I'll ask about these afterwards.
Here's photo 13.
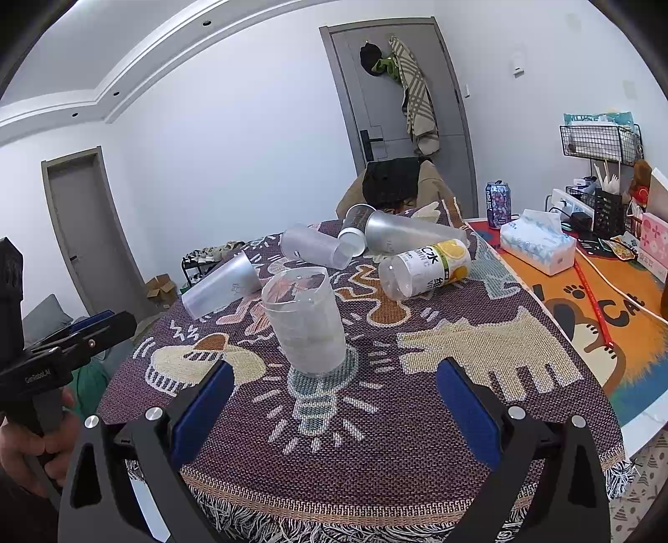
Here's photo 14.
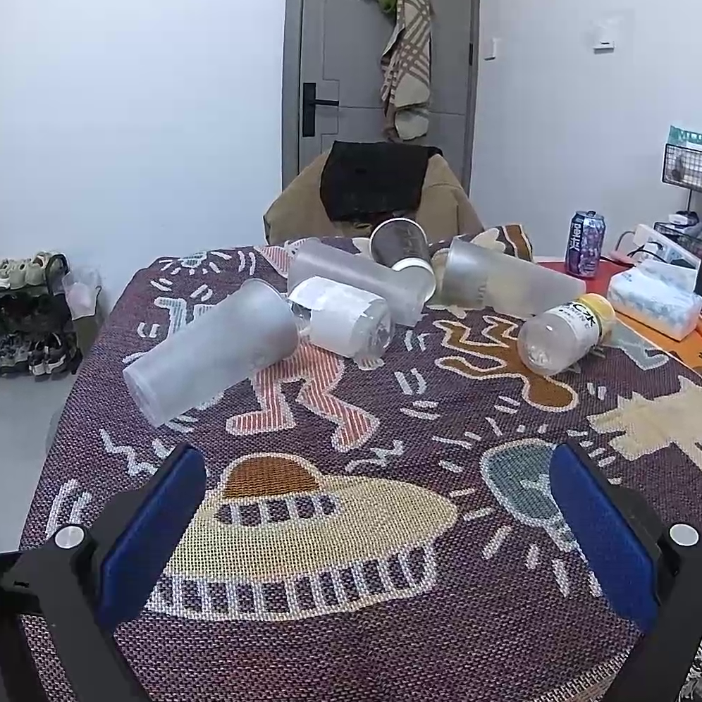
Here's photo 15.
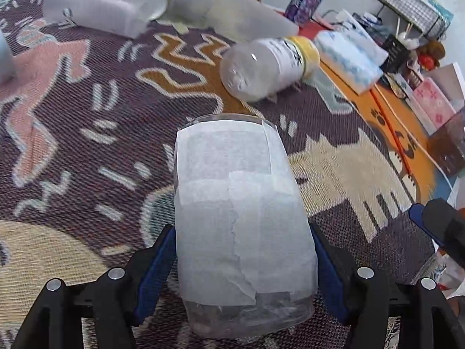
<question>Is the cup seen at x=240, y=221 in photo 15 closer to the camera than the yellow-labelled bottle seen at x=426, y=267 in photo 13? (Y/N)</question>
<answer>Y</answer>
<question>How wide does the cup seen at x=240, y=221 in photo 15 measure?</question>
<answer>5.8 centimeters</answer>
